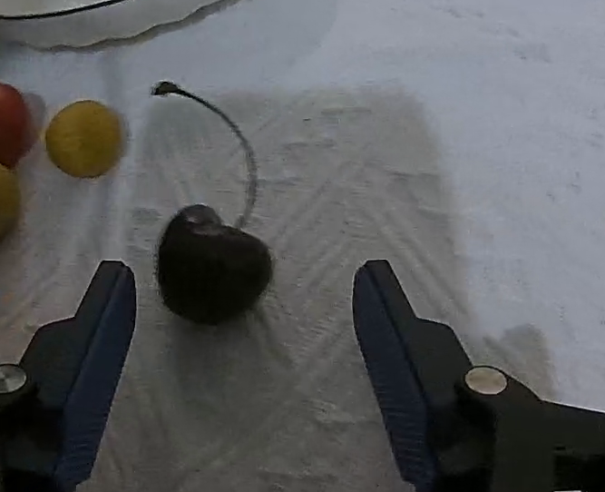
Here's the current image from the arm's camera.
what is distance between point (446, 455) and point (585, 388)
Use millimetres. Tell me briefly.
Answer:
The segment joining point (446, 455) and point (585, 388) has a length of 62 mm.
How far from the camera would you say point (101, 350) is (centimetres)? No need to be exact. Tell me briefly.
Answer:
The distance between the lens and point (101, 350) is 9 cm.
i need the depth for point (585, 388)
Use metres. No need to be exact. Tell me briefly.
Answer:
The distance from the camera to point (585, 388) is 0.12 m.
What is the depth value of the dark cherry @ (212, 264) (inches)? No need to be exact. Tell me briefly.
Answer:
Relative to the camera, the dark cherry @ (212, 264) sits at a depth of 5 in.
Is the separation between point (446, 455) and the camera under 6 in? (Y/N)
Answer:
Y.
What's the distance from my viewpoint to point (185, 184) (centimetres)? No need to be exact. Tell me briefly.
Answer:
From the lens, point (185, 184) is about 16 cm away.
